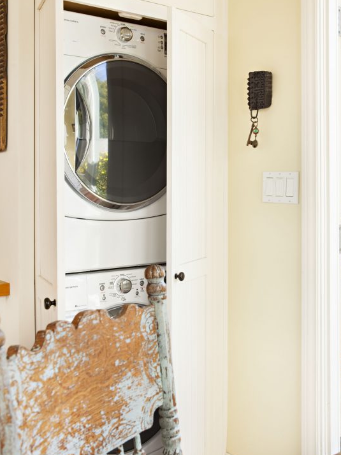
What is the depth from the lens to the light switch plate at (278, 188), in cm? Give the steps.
Edge pixels: (262, 188), (298, 188)
Actual span across the line of sight ≈ 14.4 cm
Span in the image = 298 - 262 = 36 px
Focal length ≈ 580 px
Distance = focal length * actual span / span in the image = 580 * 14.4 / 36 = 232.0 cm
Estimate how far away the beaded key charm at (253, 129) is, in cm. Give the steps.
Edge pixels: (256, 110), (253, 148)
Actual span across the line of sight ≈ 15.4 cm
Span in the image = sqrt((256 - 253)^2 + (148 - 110)^2) = 38 px
Distance = focal length * actual span / span in the image = 580 * 15.4 / 38 = 235.1 cm
